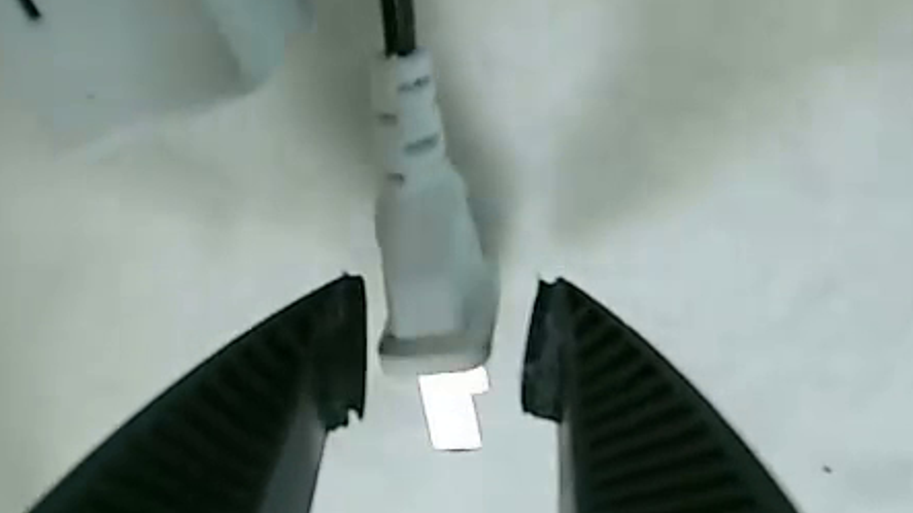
| the smooth white plug at <442, 285> - width | 13 mm. |
| the smooth white plug at <442, 285> len | 41 mm. |
